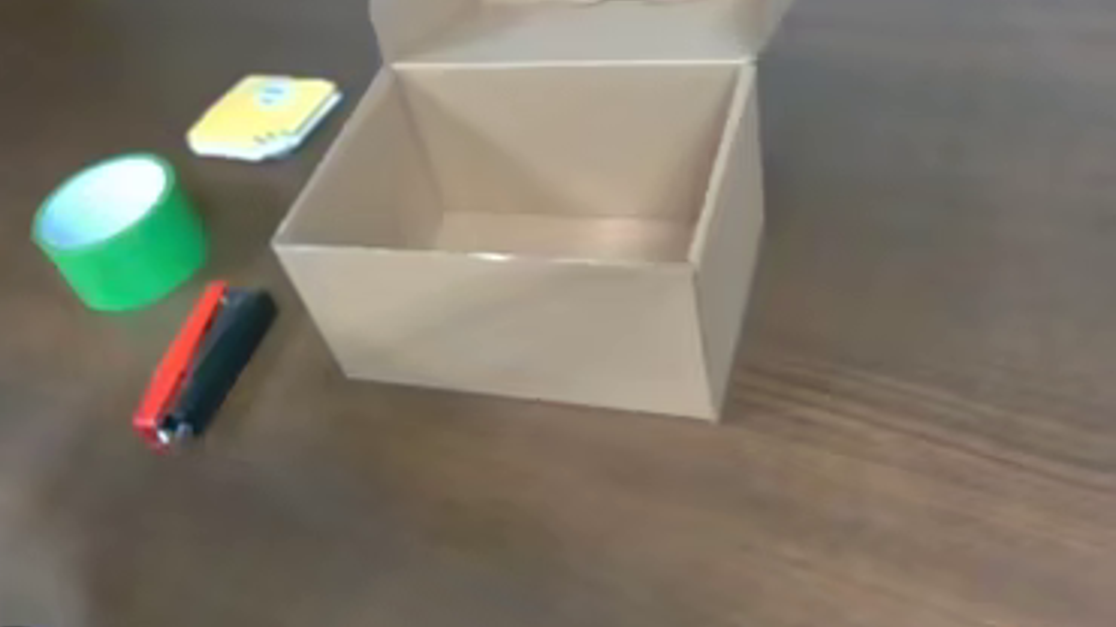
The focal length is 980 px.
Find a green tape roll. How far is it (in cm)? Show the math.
Location: (131, 272)
Endpoints: (64, 272), (182, 194)
Apparent size = √((182 − 64)² + (272 − 194)²) = 141 px
Physical size ≈ 8.1 cm
Distance = focal length × physical size / apparent size = 980 × 8.1 / 141 = 56.3 cm
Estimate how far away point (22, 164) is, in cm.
74.2
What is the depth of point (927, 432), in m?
0.41
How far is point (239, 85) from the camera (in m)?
0.72
